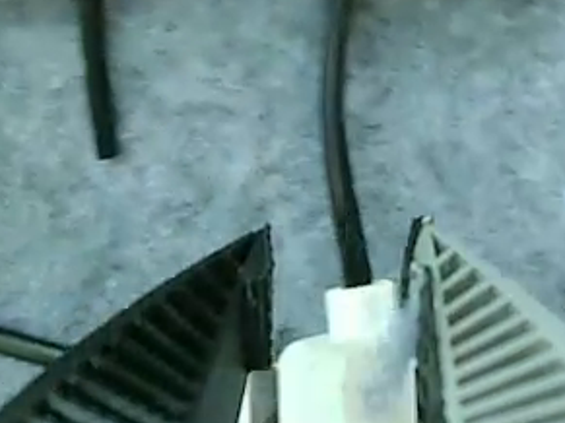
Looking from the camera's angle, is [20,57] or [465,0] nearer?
[465,0]

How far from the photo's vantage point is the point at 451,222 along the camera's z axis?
0.478 ft

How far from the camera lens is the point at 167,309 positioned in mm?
113

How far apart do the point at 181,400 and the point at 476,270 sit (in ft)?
0.139

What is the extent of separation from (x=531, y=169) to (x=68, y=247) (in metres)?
0.089

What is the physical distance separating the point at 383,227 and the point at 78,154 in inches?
2.35

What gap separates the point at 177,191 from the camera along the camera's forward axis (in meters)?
0.161

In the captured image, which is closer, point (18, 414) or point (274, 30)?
point (18, 414)

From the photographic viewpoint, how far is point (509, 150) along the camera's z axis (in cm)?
13.9

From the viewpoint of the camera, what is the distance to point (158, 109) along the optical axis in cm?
15.8

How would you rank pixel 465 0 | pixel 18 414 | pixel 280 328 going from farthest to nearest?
pixel 280 328
pixel 465 0
pixel 18 414

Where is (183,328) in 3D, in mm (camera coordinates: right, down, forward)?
(-12, 14, 110)

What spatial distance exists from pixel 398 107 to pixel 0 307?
93mm

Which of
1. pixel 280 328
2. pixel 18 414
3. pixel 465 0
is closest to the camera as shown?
pixel 18 414

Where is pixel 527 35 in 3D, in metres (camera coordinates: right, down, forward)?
(0.038, -0.027, 0.134)

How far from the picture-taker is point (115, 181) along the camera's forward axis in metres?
0.165

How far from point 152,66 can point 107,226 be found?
0.032 meters

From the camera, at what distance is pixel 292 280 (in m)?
0.159

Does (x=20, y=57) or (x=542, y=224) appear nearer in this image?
(x=542, y=224)

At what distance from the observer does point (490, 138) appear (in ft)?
0.458

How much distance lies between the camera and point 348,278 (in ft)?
0.501

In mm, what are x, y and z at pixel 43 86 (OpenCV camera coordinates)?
(-45, -24, 165)
